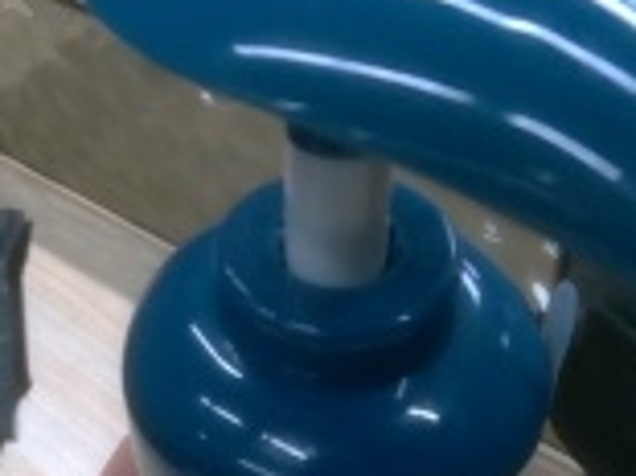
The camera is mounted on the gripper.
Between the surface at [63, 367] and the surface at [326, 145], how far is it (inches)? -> About 7.7 in
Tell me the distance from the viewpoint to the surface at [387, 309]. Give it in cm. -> About 7.0 cm
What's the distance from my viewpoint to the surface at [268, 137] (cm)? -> About 21.5 cm
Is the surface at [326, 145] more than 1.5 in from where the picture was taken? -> Yes
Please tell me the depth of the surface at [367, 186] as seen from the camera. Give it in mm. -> About 62 mm
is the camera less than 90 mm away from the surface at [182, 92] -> No
